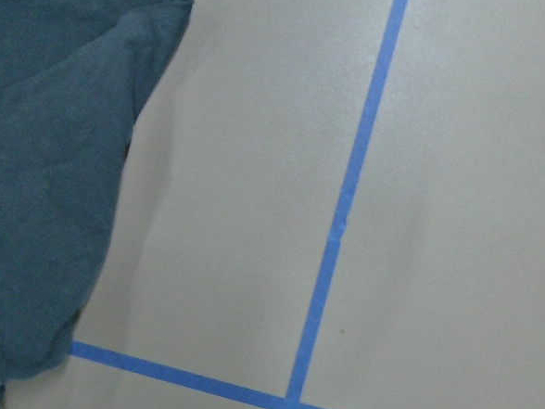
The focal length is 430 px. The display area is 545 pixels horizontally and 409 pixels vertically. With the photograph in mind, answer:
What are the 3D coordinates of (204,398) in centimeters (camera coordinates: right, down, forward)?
(-4.5, 12.8, 28.5)

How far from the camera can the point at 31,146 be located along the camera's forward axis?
0.975ft

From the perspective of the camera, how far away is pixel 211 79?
30.5 centimetres

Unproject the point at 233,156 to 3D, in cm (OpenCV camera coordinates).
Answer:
(-2.8, -3.4, 30.0)

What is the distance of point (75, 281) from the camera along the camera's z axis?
0.280 metres

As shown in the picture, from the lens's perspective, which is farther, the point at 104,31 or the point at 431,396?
the point at 104,31

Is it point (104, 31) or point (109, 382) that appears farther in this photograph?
point (104, 31)

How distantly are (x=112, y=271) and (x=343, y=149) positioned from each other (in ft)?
0.589

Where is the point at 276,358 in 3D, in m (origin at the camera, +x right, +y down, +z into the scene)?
(0.003, 0.103, 0.288)

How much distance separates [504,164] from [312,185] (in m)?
0.136

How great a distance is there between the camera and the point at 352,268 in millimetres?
293

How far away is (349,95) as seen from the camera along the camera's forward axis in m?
0.304

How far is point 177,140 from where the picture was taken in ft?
0.986

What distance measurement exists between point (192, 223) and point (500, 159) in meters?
0.220

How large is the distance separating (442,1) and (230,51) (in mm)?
159

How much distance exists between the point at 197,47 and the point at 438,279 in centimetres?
23.4

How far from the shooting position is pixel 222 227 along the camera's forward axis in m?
0.295

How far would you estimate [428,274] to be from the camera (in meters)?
0.294

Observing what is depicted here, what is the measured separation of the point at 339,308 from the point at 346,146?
0.366 feet

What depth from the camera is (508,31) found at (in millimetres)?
310
